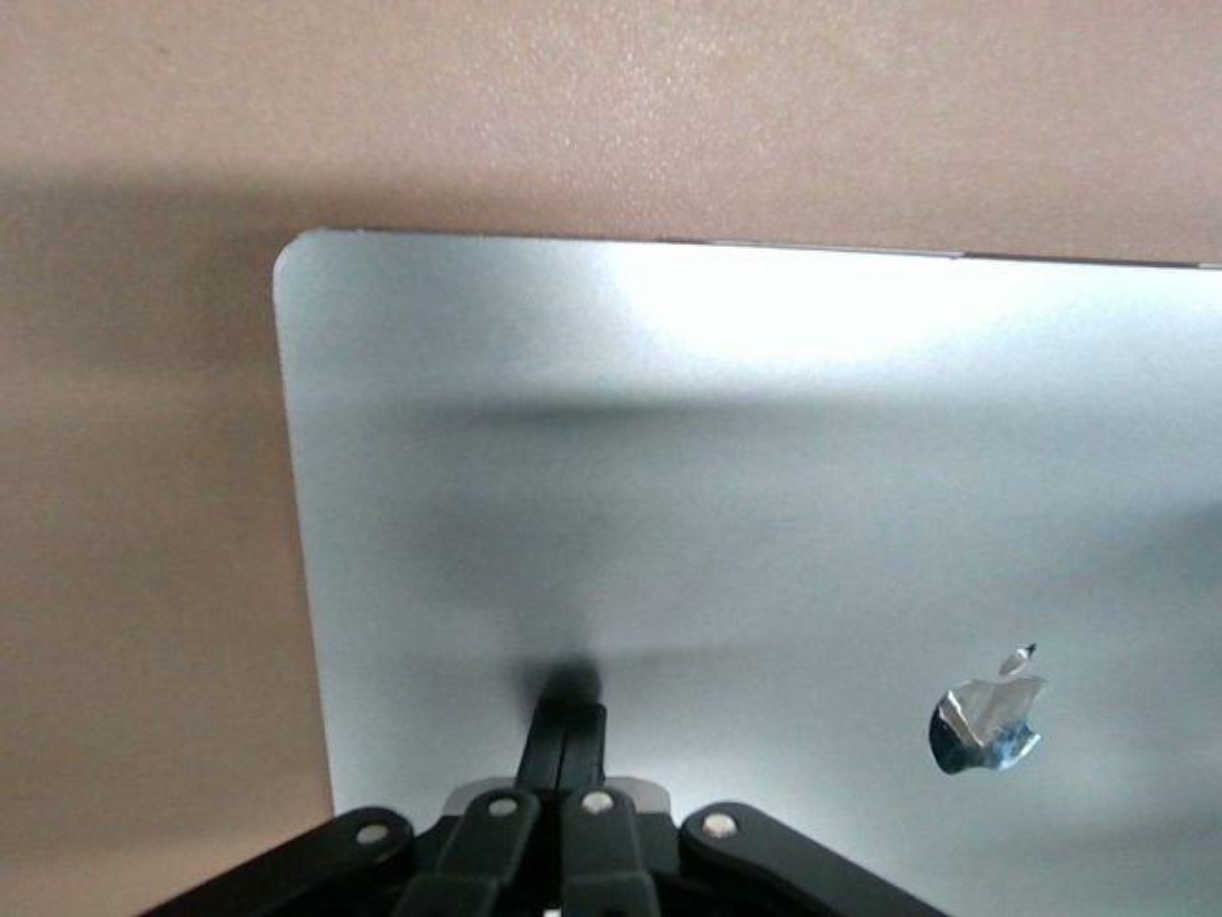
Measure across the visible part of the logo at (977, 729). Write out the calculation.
Real span ≈ 3.2 cm
Edge pixels: (934, 756), (1039, 693)
Span in pixels = √((1039 - 934)² + (756 - 693)²) = 122 px
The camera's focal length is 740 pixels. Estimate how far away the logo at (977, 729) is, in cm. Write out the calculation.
Depth = focal length · real span / span in pixels = 740 · 3.2 / 122 = 19.4 cm
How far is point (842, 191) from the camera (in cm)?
14.1
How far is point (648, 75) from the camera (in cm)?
12.8
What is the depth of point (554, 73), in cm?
12.5
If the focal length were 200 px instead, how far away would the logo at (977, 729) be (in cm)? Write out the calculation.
Depth = focal length · real span / span in pixels = 200 · 3.2 / 122 = 5.2 cm
